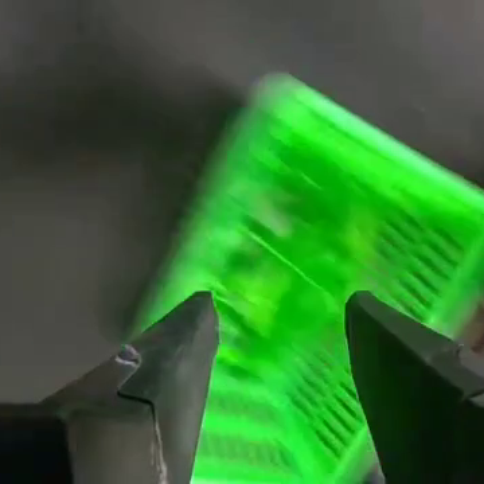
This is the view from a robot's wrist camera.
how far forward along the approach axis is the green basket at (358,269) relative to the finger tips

Approx. 3.1 inches.

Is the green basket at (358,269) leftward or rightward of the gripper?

Right.

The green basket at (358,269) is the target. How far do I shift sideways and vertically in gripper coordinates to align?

Right 1.5 inches, down 0.9 inches.

